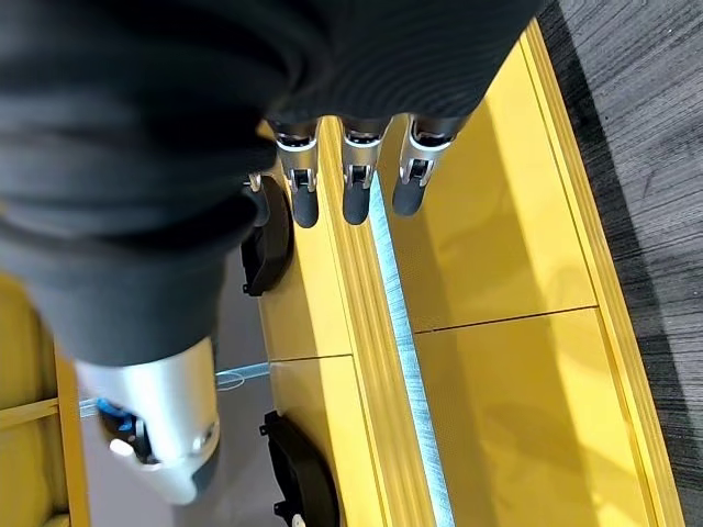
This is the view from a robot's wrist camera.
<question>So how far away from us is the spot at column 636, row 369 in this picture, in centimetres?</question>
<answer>41.3</answer>
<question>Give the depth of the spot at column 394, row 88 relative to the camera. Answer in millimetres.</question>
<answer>74</answer>
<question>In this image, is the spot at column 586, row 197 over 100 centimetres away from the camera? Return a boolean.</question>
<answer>False</answer>
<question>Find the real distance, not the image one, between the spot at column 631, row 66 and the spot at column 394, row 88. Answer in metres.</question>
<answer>0.690</answer>
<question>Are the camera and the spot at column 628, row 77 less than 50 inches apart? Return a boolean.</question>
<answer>True</answer>
